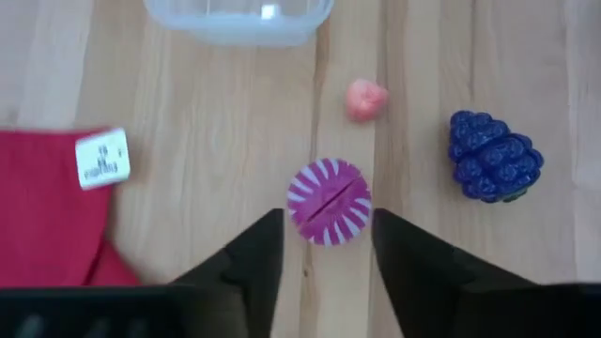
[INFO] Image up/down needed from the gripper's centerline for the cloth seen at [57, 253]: down
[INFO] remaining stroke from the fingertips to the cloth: 0.08 m
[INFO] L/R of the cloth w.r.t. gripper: left
